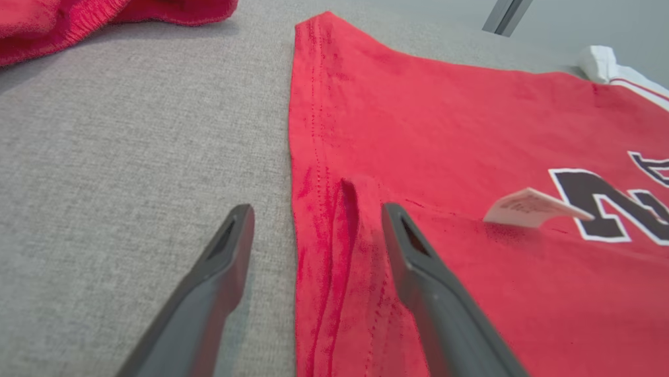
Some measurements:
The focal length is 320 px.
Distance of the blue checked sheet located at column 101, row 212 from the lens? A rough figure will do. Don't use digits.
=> Can't see any blue checked sheet
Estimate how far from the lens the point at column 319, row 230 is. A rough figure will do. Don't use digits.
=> Thirteen centimetres
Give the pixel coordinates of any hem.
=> column 316, row 201
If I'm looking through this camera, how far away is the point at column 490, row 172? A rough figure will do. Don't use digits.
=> Seventeen centimetres
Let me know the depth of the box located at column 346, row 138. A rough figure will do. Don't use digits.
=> Not found
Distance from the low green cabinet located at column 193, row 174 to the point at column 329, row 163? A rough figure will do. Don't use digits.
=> Not in the image
